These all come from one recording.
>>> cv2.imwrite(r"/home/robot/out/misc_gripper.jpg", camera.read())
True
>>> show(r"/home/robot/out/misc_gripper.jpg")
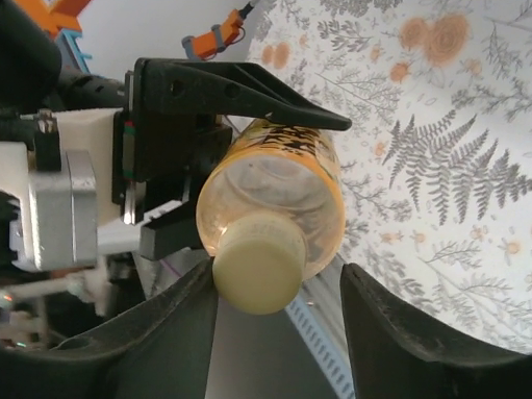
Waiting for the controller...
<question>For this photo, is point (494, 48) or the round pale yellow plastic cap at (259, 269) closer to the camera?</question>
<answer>The round pale yellow plastic cap at (259, 269)</answer>
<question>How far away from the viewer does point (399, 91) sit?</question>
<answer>Roughly 16.7 in</answer>
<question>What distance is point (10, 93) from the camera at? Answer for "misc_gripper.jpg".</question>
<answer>Roughly 8.8 in</answer>
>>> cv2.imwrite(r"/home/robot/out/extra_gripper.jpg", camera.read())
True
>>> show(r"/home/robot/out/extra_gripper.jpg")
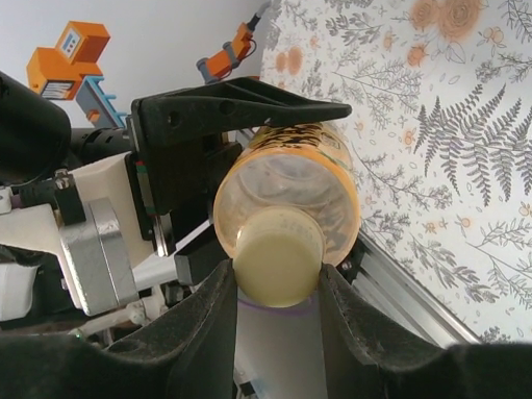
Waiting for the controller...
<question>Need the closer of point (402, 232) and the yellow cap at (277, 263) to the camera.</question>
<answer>The yellow cap at (277, 263)</answer>
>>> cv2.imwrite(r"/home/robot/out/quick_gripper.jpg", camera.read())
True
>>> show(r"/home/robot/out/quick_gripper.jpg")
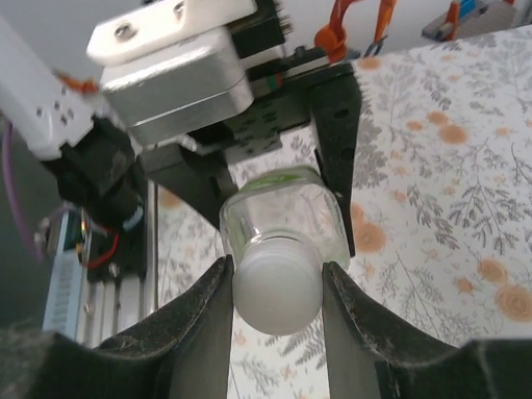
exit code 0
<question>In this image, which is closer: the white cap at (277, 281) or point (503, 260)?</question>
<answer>The white cap at (277, 281)</answer>
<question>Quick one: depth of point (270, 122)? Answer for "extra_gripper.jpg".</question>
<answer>Roughly 8.0 in</answer>
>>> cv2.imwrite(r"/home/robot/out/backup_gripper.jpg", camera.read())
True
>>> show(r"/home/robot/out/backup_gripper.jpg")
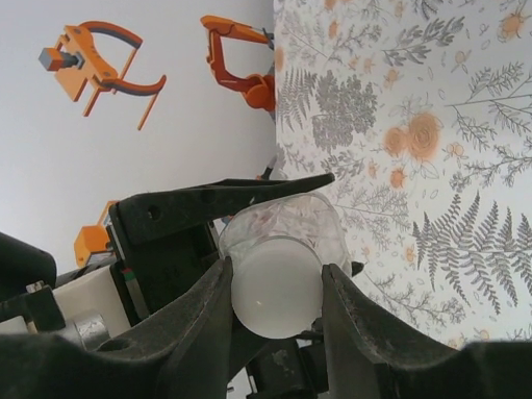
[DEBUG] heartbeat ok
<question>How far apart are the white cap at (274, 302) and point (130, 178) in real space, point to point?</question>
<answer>Roughly 24.3 in</answer>
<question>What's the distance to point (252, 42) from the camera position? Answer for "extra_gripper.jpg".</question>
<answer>Roughly 29.6 in</answer>
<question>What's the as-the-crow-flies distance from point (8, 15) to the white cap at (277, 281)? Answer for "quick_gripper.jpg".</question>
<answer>Roughly 28.0 in</answer>
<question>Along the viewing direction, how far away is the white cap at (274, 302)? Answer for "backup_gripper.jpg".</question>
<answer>Roughly 5.8 in</answer>
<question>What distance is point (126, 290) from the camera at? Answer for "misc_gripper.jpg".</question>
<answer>Roughly 55.4 in</answer>
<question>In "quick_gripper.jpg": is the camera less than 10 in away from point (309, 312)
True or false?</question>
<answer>True</answer>
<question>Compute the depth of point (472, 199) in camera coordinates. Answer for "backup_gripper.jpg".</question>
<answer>Roughly 13.4 in</answer>
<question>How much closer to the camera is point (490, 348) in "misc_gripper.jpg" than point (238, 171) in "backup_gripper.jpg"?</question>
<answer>28.1 in</answer>
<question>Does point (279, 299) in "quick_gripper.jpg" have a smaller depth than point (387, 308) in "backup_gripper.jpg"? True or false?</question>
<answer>True</answer>
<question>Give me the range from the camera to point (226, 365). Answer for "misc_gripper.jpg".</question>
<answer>Roughly 28.4 in</answer>
